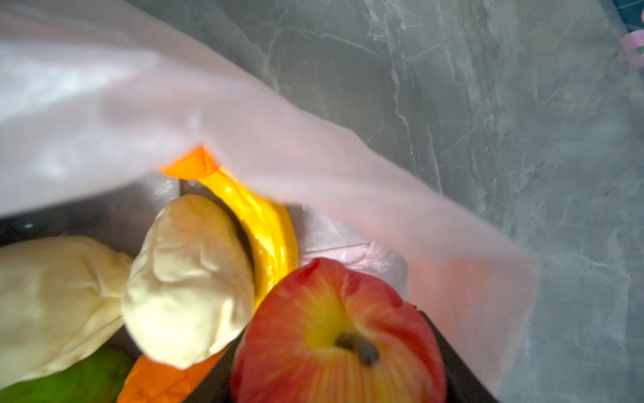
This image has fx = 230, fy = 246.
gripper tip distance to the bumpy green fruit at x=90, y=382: 6 in.
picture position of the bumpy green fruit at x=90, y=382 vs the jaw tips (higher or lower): Lower.
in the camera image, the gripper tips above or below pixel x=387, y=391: Above.
